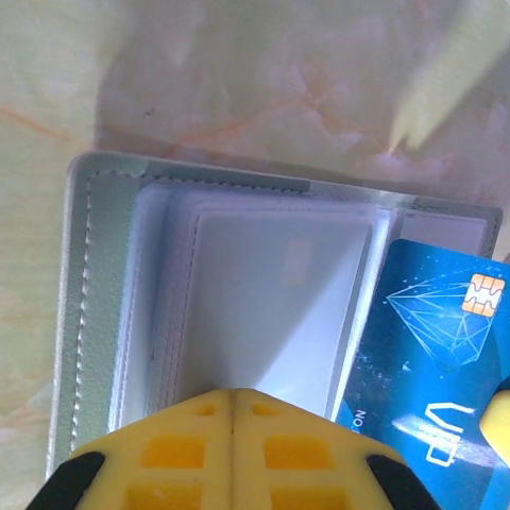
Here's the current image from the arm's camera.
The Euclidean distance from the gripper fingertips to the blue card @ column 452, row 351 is 7 cm.
